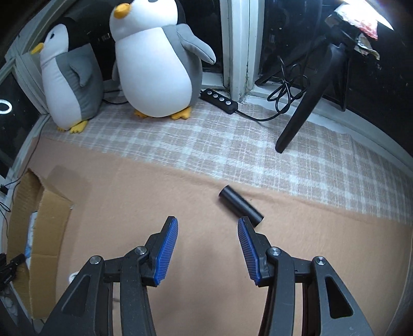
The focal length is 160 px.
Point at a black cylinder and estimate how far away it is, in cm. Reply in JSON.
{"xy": [241, 205], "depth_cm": 15.7}
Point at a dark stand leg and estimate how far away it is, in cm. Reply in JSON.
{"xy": [304, 109], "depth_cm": 14.5}
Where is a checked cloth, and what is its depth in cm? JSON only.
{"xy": [232, 144], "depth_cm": 20.8}
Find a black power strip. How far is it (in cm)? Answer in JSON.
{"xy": [219, 99], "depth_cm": 23.5}
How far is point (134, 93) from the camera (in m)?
0.189
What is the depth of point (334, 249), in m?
0.134
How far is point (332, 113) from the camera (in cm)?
21.2
